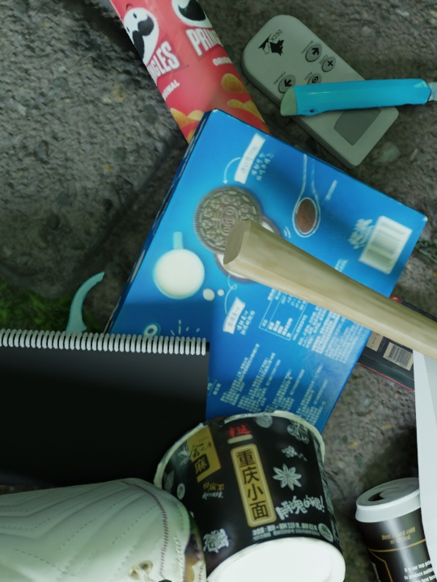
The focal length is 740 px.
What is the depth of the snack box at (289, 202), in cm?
60.0
